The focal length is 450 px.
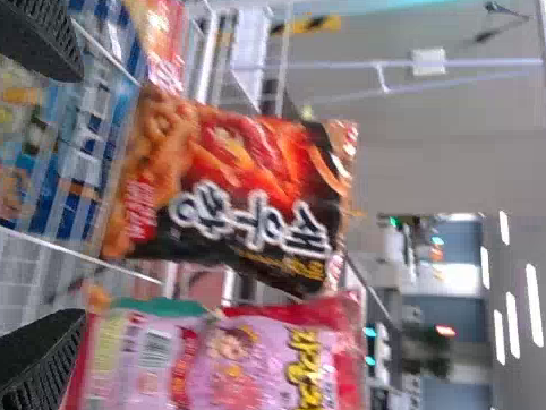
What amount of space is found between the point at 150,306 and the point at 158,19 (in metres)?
0.293

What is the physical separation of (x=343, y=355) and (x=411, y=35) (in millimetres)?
1798

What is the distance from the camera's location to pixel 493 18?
5.652ft

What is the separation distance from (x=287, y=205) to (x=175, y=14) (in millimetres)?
261

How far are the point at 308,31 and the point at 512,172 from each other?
108.8 cm

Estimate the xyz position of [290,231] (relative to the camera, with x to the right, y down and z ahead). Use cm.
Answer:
(1.4, 2.1, 36.2)

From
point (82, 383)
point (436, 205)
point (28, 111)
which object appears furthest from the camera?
point (436, 205)

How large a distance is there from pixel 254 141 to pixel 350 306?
15.4 cm

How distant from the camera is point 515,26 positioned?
5.500ft

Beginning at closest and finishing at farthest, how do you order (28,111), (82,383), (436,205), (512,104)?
(82,383)
(28,111)
(512,104)
(436,205)

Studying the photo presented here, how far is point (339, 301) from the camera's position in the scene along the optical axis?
36.5 centimetres

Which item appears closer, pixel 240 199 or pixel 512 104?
pixel 240 199

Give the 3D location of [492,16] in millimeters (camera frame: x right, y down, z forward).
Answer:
(854, -739, 1729)

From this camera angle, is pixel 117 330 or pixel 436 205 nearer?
pixel 117 330

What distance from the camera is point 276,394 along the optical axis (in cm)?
30.1

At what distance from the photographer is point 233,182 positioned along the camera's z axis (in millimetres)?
353

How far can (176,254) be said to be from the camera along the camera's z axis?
0.347 meters

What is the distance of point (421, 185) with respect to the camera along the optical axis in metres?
2.027

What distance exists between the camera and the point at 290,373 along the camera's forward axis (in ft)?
1.019

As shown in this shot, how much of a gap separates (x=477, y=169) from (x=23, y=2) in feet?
6.442

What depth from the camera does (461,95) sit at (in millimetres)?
1683

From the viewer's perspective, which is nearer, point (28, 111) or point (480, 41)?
point (28, 111)

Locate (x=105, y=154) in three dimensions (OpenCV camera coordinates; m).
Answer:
(-0.157, -0.047, 0.413)
